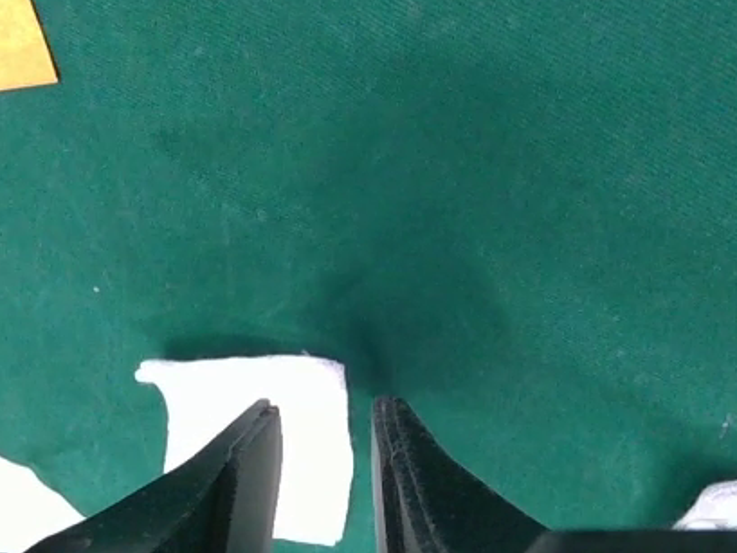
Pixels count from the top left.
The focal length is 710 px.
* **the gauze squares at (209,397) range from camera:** 16.6cm
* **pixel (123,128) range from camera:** 12.9cm
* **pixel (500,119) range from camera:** 10.9cm
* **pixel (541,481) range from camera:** 15.6cm
